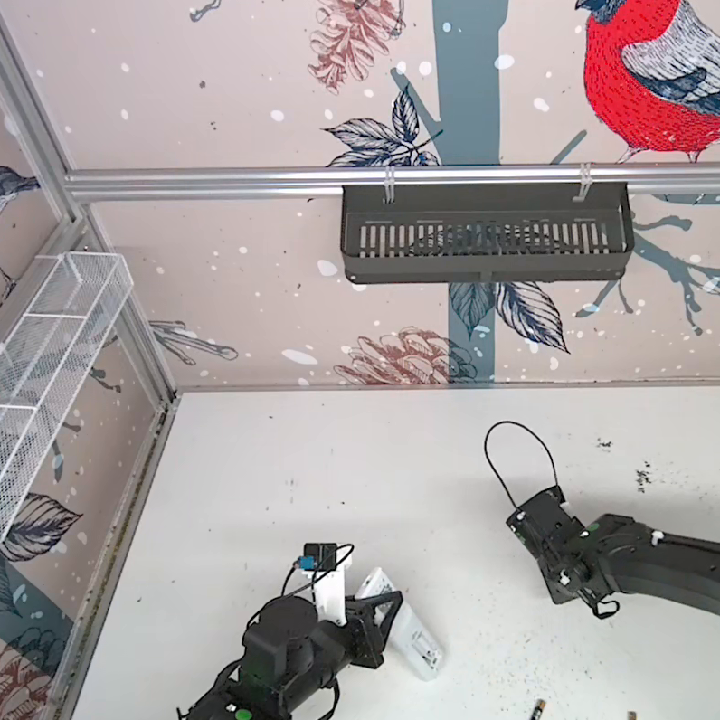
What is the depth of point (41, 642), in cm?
92.6
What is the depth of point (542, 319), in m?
1.20
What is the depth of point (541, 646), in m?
0.92
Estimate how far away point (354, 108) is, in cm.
91.8
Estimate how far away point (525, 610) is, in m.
0.95
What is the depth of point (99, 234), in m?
1.04
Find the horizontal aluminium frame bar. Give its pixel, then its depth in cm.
(380, 177), 93.5 cm
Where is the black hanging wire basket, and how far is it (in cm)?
(395, 234), 97.9 cm
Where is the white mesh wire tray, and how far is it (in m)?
(21, 390), 0.818 m
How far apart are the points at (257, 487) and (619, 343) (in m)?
0.70
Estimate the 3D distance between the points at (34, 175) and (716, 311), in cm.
110.2
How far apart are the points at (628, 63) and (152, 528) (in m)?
0.99
